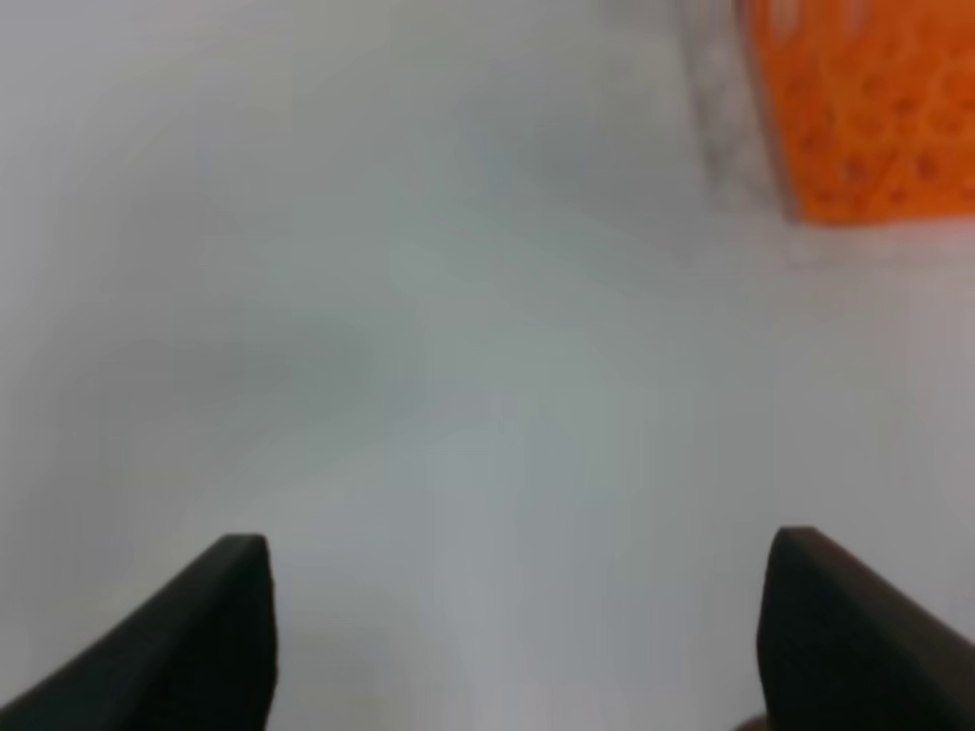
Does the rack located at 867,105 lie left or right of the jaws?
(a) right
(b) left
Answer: a
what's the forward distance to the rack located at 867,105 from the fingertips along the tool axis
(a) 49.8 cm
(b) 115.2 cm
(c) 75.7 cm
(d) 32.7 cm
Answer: d
